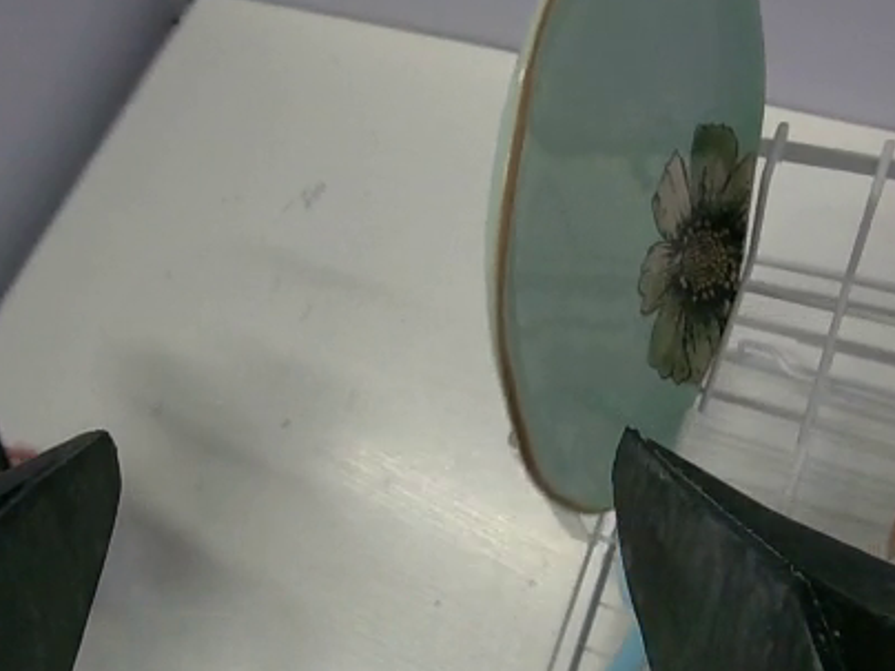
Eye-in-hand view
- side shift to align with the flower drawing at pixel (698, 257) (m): right: 0.124
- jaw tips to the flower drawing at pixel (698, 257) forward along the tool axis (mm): 163
